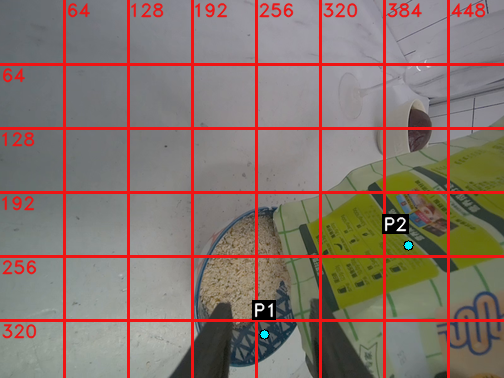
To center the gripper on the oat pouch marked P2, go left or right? right
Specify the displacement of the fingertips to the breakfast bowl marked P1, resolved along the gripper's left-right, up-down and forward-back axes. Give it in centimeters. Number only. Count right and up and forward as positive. [0.5, -10.7, 5.2]
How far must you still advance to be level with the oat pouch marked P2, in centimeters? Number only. 4.3
